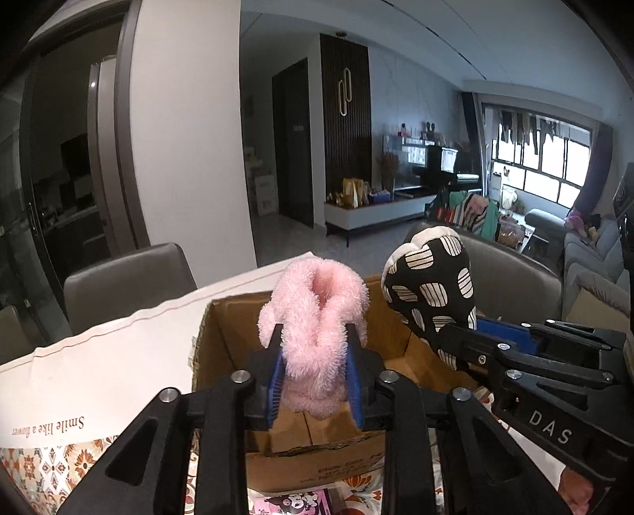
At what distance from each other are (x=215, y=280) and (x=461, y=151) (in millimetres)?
4325

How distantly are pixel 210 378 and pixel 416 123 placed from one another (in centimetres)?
369.5

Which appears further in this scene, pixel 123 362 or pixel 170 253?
pixel 170 253

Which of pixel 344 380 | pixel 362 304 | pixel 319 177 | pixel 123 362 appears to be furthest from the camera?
pixel 319 177

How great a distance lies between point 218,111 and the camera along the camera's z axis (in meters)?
0.991

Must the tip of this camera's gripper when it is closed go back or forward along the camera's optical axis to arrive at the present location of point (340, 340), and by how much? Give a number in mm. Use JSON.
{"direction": "back", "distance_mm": 32}

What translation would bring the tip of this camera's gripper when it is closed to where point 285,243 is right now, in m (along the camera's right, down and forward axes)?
(-0.304, -0.319, 2.485)

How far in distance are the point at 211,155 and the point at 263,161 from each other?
2.580m

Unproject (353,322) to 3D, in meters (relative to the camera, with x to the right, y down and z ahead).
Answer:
(0.019, 0.026, 0.116)

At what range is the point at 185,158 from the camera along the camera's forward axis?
1.010m

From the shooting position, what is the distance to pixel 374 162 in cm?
265.1

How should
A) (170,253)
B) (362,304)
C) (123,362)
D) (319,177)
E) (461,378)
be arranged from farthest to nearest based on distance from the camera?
(319,177), (170,253), (123,362), (461,378), (362,304)

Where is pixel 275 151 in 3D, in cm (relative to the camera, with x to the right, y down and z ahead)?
(-55.2, -167.7, 314.6)

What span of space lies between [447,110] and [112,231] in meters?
4.666

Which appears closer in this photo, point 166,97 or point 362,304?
point 362,304

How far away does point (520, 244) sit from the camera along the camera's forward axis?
1.470 metres

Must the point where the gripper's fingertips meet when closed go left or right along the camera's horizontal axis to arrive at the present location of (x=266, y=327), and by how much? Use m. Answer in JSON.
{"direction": "left", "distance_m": 0.022}

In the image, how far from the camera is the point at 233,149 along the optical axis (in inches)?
44.59

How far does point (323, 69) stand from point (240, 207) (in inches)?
71.05

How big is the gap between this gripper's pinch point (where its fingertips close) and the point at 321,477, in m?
0.135

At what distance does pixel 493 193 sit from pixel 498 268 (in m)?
5.402

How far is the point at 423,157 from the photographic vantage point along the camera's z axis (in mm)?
2993

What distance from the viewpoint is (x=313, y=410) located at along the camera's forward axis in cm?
10.3

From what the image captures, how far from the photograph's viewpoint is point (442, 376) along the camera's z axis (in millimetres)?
230

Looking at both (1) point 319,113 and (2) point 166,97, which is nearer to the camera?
(2) point 166,97

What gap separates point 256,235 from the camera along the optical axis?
9.455ft

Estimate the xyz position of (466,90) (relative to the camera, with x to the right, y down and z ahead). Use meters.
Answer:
(2.738, -3.212, 2.814)
